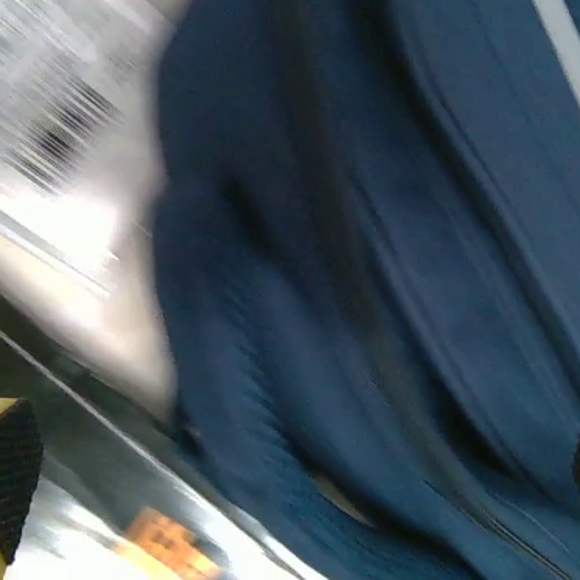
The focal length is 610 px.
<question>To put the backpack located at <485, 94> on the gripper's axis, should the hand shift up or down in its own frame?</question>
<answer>Up</answer>
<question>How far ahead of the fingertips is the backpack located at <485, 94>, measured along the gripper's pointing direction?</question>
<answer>Around 4.1 in</answer>
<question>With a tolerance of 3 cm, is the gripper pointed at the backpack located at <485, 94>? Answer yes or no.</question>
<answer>No</answer>
